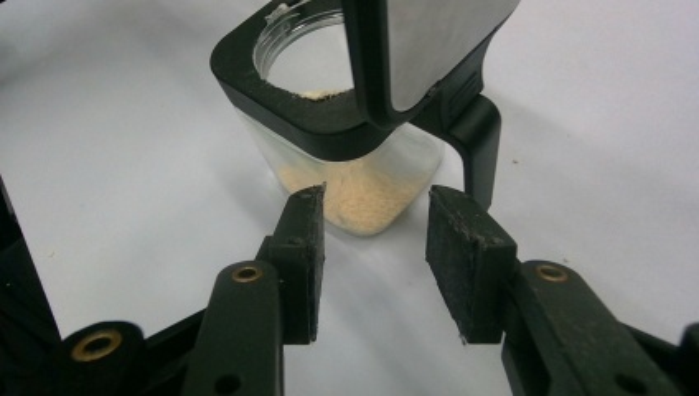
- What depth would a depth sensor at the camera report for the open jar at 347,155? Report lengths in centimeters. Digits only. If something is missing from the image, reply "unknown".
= 10.9
